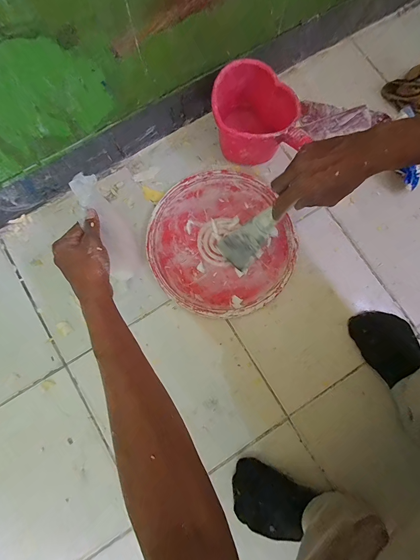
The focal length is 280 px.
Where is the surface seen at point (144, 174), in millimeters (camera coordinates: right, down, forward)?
(-138, -223, 578)

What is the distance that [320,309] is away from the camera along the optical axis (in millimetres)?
538

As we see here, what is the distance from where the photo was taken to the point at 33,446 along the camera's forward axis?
0.511 m

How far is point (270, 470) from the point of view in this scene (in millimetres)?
488

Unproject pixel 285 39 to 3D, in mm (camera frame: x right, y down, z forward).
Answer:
(151, -479, 527)

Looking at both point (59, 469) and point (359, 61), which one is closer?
point (59, 469)

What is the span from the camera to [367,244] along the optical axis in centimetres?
55.1

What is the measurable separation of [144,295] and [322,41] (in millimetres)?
665

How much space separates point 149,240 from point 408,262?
0.519 meters

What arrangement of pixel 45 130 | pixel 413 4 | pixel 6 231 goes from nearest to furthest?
pixel 45 130 < pixel 6 231 < pixel 413 4

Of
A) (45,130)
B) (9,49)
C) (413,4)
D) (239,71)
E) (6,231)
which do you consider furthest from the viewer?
(413,4)

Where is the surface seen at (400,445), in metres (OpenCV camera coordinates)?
(0.324, 0.280, 0.471)

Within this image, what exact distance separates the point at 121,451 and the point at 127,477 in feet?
0.070

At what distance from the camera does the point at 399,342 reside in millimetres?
500

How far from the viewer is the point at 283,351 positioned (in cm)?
53.0

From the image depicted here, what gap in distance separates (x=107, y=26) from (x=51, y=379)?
0.565 m

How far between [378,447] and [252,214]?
0.478 meters

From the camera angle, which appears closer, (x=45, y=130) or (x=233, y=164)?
(x=45, y=130)

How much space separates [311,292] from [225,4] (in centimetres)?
49.7

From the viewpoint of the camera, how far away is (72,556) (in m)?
0.487

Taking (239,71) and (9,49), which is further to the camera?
(239,71)

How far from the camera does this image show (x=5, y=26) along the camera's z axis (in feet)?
0.969

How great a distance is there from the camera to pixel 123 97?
1.452ft
